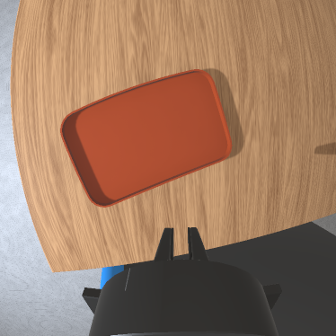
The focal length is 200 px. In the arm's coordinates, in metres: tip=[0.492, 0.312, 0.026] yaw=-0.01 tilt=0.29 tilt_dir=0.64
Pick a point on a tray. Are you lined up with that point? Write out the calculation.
Tray: at (146, 136)
Where the gripper would land: (157, 188)
Gap right in the picture ≈ -0.011 m
Gap up in the picture ≈ 0.064 m
Picture right, in the arm's axes = (cos(yaw), sin(yaw)) = (cos(-0.01), sin(-0.01)) = (1.000, -0.010)
Picture up, in the arm's axes = (-sin(yaw), cos(yaw)) = (0.010, 1.000)
Move = gap right · picture right + gap up · picture up = -0.011 · (1.000, -0.010) + 0.064 · (0.010, 1.000) = (-0.010, 0.064) m
Target = tip + move = (0.492, 0.312) + (-0.010, 0.064) = (0.482, 0.376) m
Distance to move = √((-0.010)² + 0.064²) = 0.065 m
Lined up (within 0.02 m)? 0.065 ≥ 0.02, so no
